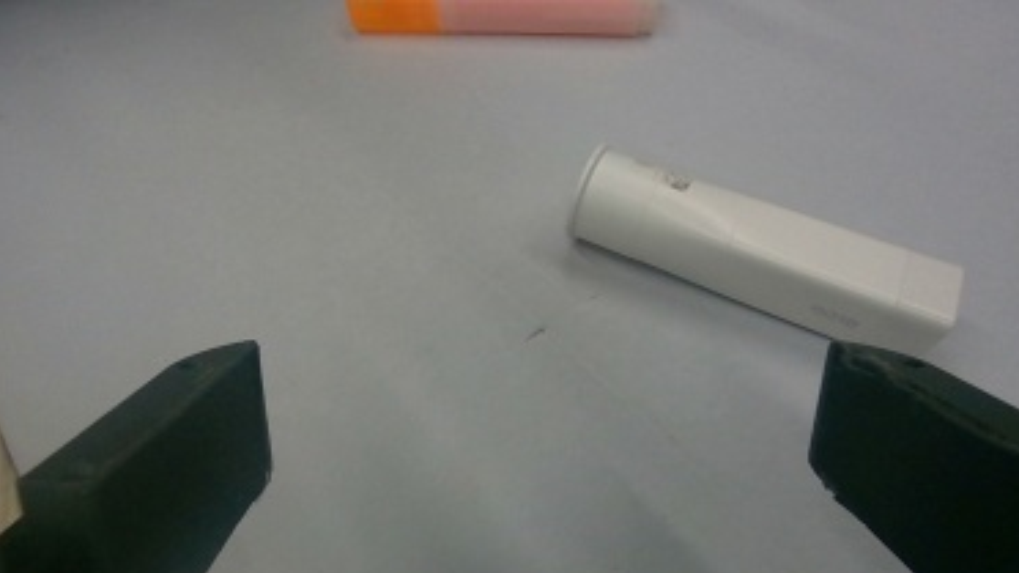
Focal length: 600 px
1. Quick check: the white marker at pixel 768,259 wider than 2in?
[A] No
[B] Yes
[A]
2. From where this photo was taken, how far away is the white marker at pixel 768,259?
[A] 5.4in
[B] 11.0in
[A]
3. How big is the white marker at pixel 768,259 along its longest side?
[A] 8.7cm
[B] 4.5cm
[A]
